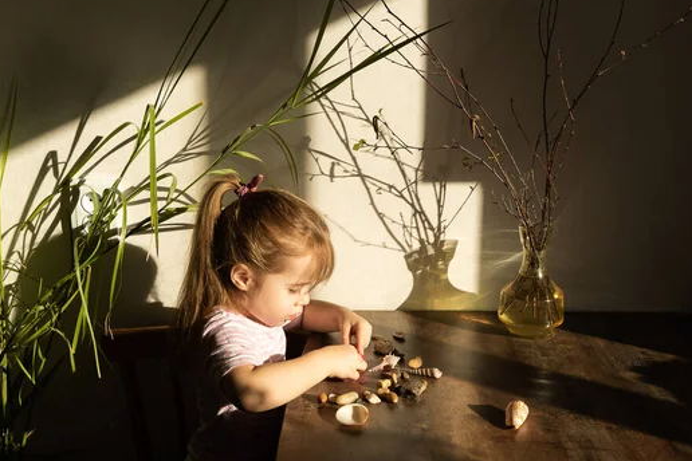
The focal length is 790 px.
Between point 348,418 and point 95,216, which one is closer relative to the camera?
point 348,418

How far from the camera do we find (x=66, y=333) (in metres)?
1.97

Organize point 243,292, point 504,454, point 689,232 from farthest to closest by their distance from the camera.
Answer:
point 689,232 > point 243,292 > point 504,454

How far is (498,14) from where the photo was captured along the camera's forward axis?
1.79 metres

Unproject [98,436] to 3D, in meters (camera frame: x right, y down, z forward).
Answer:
(-0.65, 0.54, 2.08)

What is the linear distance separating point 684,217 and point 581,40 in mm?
495

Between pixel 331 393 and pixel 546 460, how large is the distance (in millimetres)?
412

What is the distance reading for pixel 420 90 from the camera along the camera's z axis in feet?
6.01

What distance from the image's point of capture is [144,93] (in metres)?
1.83

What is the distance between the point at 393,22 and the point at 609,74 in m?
0.51

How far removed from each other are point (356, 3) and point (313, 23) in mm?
106

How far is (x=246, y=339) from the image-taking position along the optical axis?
1.54m

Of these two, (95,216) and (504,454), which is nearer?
(504,454)

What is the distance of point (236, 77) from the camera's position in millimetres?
1825

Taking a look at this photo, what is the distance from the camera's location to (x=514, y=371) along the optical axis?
156 centimetres

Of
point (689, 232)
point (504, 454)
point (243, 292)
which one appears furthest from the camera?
point (689, 232)

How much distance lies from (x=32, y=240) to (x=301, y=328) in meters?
0.70

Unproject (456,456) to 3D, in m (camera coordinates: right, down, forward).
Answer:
(0.17, 0.36, 1.25)

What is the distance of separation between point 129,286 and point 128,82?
19.8 inches

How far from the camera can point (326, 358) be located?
4.83ft

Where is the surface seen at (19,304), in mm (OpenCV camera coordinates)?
(-802, 183, 1929)

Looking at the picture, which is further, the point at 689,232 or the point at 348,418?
the point at 689,232

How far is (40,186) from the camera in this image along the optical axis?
189cm
